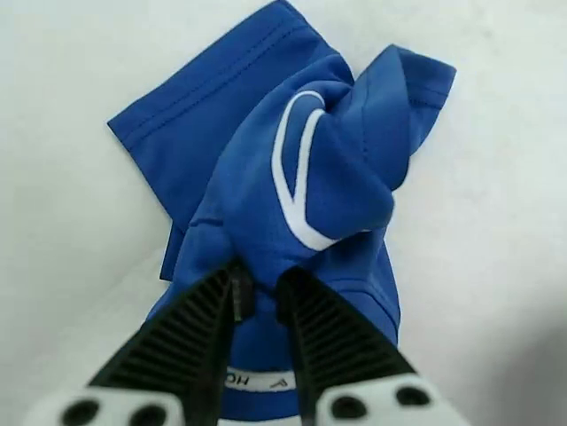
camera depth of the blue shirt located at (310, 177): 0.124 m
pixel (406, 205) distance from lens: 0.218 m
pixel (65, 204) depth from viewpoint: 0.233 m
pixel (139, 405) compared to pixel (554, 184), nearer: pixel (139, 405)
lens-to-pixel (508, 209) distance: 0.214 m
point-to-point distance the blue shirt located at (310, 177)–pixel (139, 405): 0.078 m
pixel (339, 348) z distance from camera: 0.092 m
